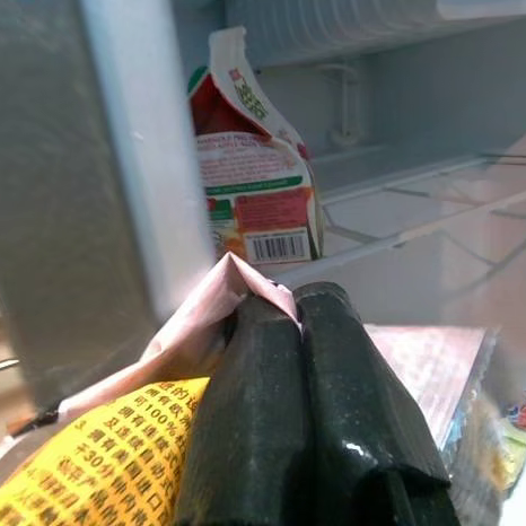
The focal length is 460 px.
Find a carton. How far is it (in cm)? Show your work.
Location: (252, 172)
Opposite edges: (226, 28), (275, 264)
Apparent size = √((275 - 226)² + (264 - 28)²) = 241 px
Actual size ≈ 9.4 cm
Depth = focal length · actual size / apparent size = 460 · 9.4 / 241 = 17.9 cm
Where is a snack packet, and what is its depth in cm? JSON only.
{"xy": [94, 457], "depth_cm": 6.2}
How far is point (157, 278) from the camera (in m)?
0.093
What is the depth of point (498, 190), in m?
0.370
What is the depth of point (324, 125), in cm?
46.4
